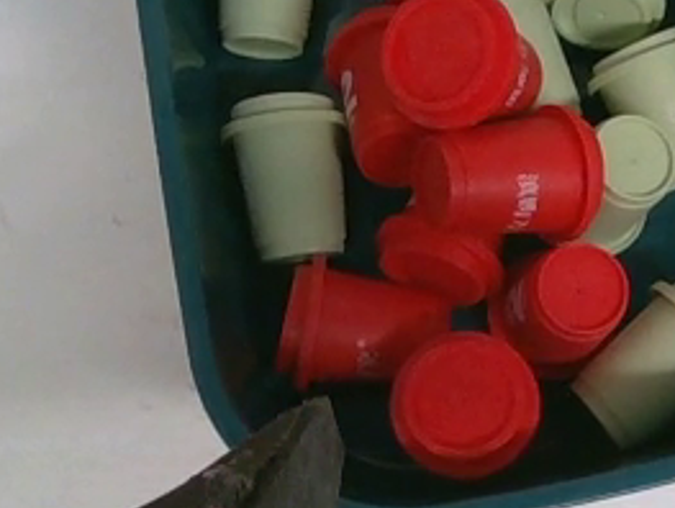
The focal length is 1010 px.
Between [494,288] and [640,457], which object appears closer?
[640,457]

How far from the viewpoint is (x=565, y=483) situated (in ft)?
0.707

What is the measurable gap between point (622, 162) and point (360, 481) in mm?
110

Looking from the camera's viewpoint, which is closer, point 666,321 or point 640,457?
point 640,457

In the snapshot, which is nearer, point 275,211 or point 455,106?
point 455,106

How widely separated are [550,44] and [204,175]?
104 millimetres

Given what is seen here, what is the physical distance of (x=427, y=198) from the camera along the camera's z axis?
0.834 feet

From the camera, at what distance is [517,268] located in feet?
0.880

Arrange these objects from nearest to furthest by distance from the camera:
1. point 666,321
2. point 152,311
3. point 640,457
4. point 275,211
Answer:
point 640,457, point 666,321, point 275,211, point 152,311

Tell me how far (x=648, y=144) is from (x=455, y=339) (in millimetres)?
74

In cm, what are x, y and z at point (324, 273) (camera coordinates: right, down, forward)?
(-0.3, 0.5, 27.0)

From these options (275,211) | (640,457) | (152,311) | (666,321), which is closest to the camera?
(640,457)

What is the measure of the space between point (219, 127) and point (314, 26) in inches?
2.07

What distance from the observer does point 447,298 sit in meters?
0.275

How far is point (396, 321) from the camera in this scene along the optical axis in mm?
266

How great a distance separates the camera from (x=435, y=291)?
0.902 feet

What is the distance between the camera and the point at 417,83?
0.819 ft

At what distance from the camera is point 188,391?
29.6cm

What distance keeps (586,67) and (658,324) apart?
0.094m

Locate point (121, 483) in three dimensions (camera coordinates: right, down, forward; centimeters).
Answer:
(-5.9, 6.4, 29.0)

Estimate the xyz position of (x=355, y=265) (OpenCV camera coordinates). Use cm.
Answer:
(0.6, 0.3, 29.7)

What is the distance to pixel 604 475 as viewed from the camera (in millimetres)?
216

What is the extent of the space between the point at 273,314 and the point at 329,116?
0.187 feet
